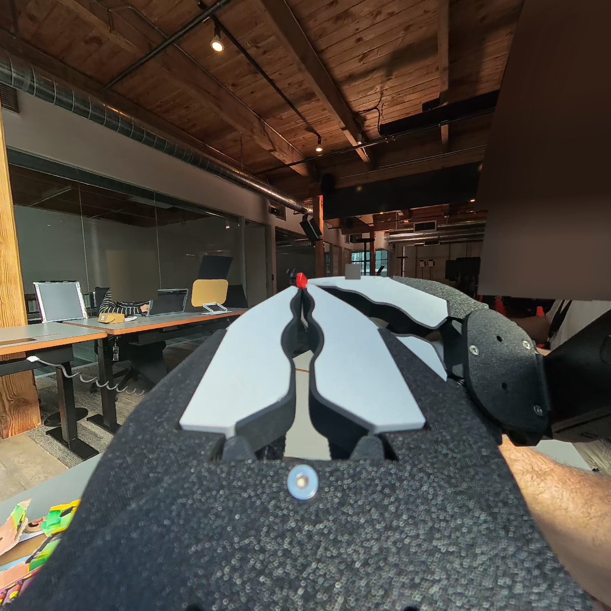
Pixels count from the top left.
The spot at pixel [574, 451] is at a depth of 0.462 meters.
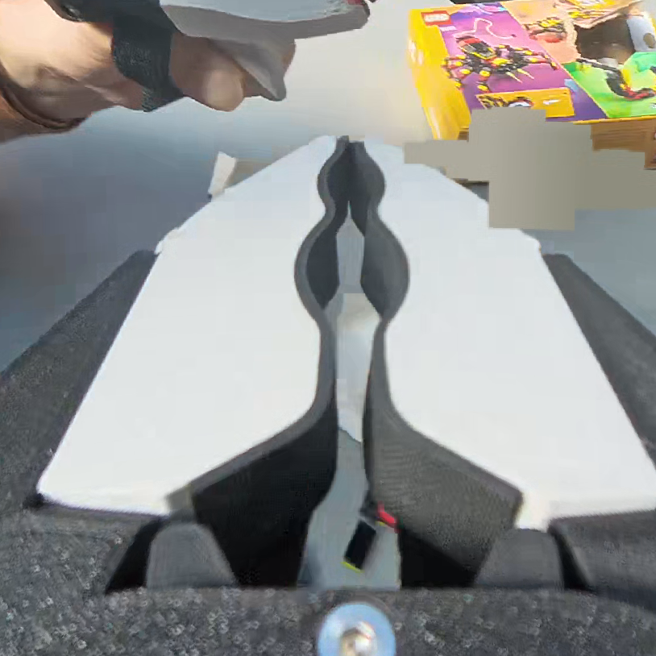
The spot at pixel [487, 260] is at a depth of 0.093 meters.
